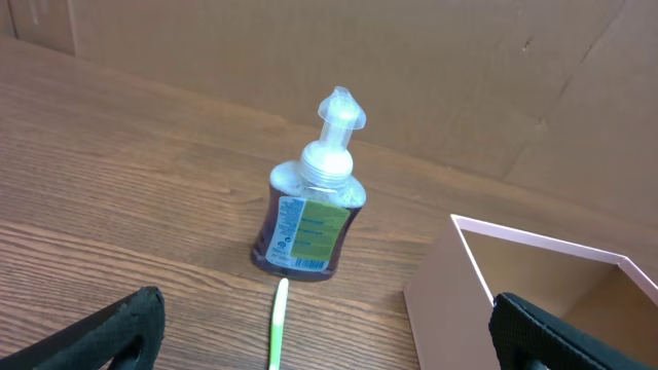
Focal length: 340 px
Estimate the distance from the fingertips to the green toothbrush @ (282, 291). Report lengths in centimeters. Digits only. 20.1
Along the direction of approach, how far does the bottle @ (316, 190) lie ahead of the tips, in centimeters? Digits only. 15.8
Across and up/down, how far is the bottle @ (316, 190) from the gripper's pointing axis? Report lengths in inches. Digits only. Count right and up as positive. [-0.4, -1.7]
